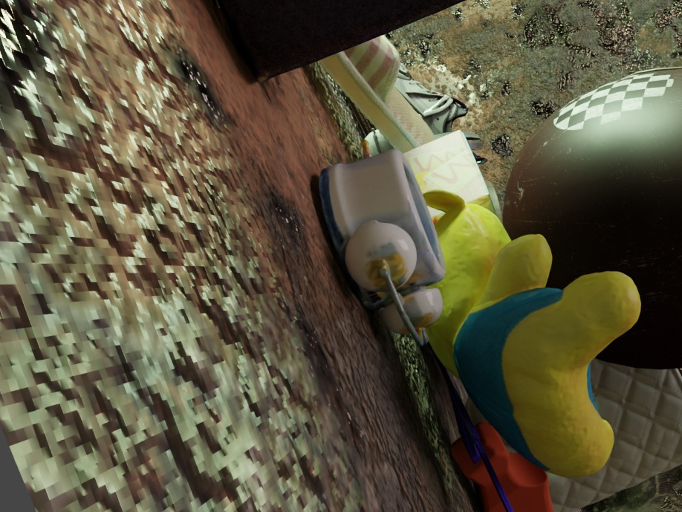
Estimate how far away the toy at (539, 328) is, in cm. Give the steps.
Edge pixels: (426, 192), (593, 474)
Actual span ≈ 21.5 cm
Apparent span = √((593 - 426)² + (474 - 192)²) = 328 px
Focal length ≈ 680 px
Depth = focal length · actual span / apparent span = 680 · 21.5 / 328 = 44.6 cm
